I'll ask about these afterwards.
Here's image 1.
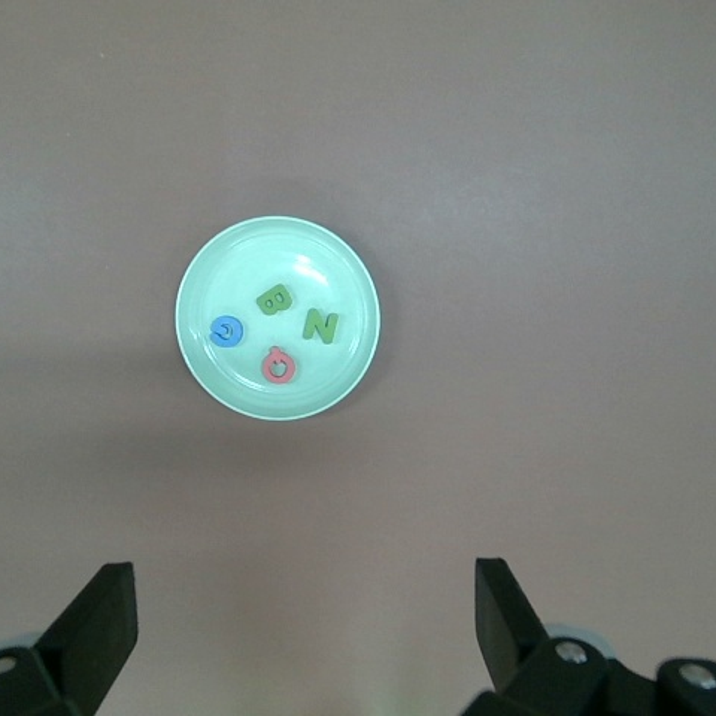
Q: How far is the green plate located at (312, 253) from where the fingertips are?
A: 439 millimetres
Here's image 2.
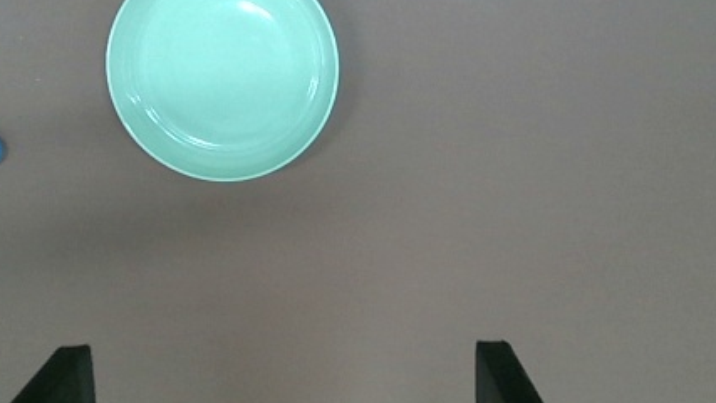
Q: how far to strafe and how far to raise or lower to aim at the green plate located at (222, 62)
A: 78 millimetres to the left, 61 millimetres up
